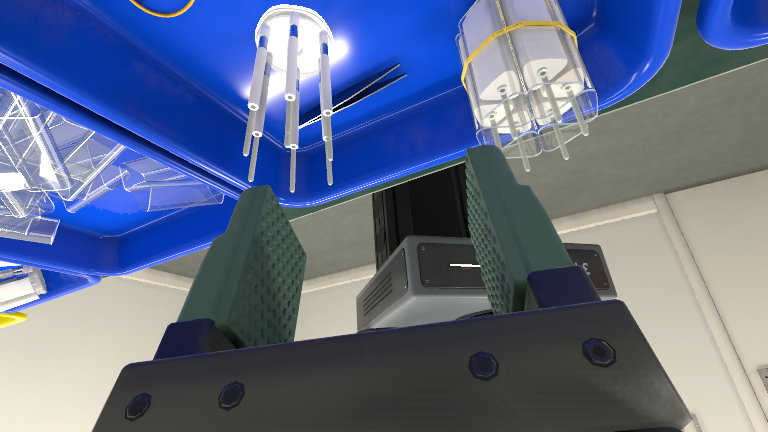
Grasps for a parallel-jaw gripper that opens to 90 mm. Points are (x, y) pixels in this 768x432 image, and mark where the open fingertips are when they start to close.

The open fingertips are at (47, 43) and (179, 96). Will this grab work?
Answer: No

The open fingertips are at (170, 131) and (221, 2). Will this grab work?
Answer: No

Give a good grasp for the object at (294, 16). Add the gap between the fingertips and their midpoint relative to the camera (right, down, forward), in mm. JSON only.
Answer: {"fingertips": [[252, 52], [283, 157]], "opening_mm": 67, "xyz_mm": [-51, -46, 165]}

